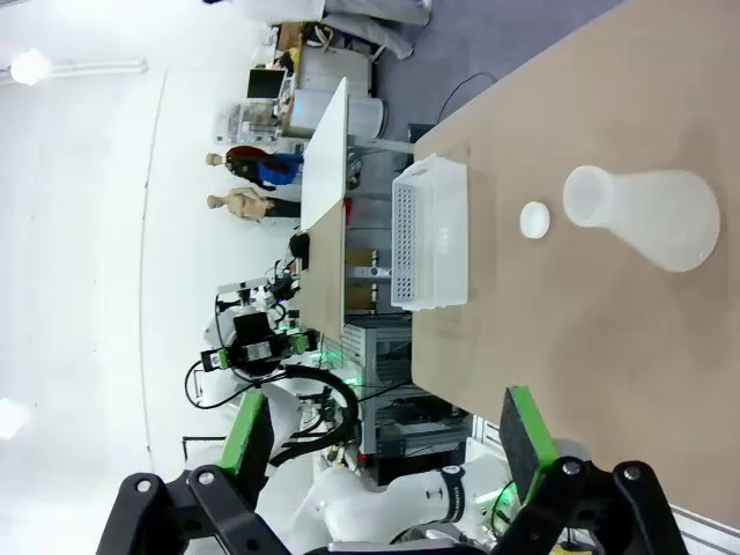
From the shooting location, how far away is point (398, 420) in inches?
79.64

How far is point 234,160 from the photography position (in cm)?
378.4

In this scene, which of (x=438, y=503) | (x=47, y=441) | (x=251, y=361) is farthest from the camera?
(x=47, y=441)

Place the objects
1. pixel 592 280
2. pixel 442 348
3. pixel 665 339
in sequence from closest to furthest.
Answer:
pixel 665 339
pixel 592 280
pixel 442 348

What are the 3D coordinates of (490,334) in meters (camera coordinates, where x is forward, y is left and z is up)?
(0.684, -0.201, -0.083)

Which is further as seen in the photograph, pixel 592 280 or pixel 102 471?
pixel 102 471

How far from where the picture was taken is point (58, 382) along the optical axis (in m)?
3.448

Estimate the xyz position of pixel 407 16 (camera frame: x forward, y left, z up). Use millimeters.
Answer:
(2677, -271, 2002)

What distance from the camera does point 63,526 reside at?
3227 millimetres

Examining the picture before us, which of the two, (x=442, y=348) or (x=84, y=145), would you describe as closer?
(x=442, y=348)

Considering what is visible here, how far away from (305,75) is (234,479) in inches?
151.40

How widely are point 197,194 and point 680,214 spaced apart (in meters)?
4.559

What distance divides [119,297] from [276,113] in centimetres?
255.0

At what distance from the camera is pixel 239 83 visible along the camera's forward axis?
14.501 feet

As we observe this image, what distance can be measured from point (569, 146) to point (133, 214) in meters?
4.432

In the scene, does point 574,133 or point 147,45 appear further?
point 147,45

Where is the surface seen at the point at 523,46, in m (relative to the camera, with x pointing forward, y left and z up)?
(1.788, -0.768, 1.207)

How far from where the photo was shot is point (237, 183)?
4.391 m

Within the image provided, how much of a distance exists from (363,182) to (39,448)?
15.153 feet

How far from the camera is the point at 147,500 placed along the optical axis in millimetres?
79

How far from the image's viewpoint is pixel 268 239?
4.556 meters

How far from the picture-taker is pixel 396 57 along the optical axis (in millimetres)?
3416

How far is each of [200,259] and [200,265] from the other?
62 mm
